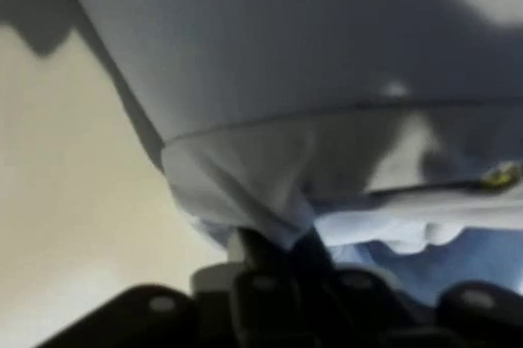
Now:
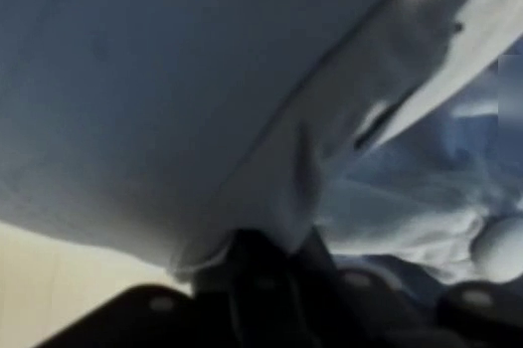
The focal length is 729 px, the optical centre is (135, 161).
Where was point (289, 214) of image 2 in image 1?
on the gripper
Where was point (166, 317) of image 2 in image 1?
on the gripper
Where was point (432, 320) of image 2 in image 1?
on the gripper
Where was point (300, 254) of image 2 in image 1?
on the gripper
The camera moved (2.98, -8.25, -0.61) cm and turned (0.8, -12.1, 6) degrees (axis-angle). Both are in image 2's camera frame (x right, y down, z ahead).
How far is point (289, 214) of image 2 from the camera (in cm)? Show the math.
In image 1: it moves with the camera, so can't triangulate
Depth: about 13.5 cm
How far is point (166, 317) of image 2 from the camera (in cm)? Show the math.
In image 1: it moves with the camera, so can't triangulate
Depth: about 11.6 cm
